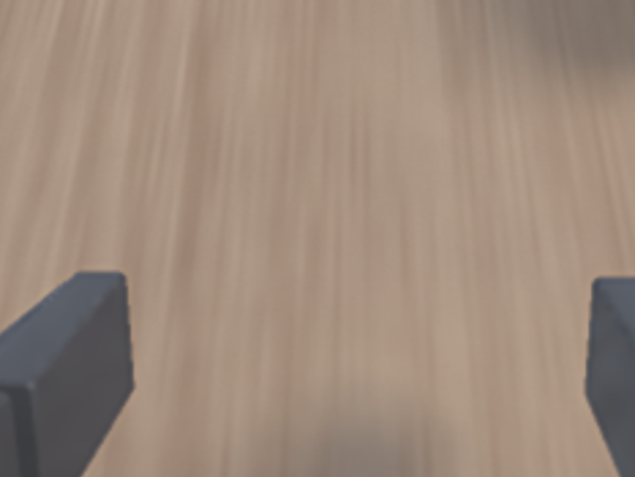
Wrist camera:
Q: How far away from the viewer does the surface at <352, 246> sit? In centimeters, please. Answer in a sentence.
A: The camera is separated from the surface at <352, 246> by 19 centimeters.
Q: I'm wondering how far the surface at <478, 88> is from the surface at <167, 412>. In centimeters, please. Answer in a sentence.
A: The distance from the surface at <167, 412> to the surface at <478, 88> is 10 centimeters.
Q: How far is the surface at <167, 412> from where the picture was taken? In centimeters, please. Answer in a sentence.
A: The camera is separated from the surface at <167, 412> by 17 centimeters.
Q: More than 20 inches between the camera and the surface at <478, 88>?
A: No
